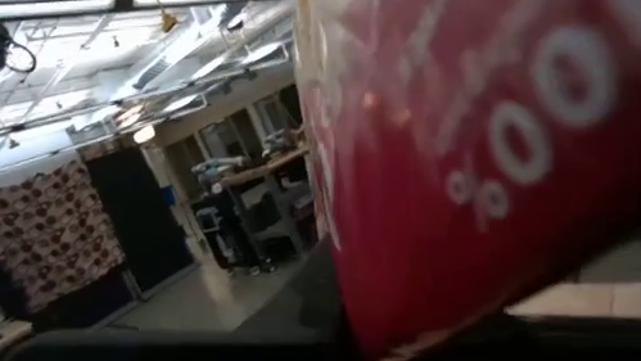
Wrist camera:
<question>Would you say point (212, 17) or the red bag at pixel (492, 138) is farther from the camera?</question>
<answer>I'd go with point (212, 17).</answer>
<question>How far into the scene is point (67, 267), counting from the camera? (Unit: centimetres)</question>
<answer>The camera is 365.5 centimetres from point (67, 267).</answer>
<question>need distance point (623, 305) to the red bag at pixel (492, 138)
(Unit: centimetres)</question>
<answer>That's roughly 68.7 centimetres.</answer>
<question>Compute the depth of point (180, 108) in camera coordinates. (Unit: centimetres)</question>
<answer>It's 504.4 centimetres away.</answer>
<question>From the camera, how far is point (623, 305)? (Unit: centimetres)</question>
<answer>Somewhere near 57.3 centimetres.</answer>
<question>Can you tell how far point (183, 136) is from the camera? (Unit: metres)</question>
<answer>About 4.907 metres from the camera.</answer>
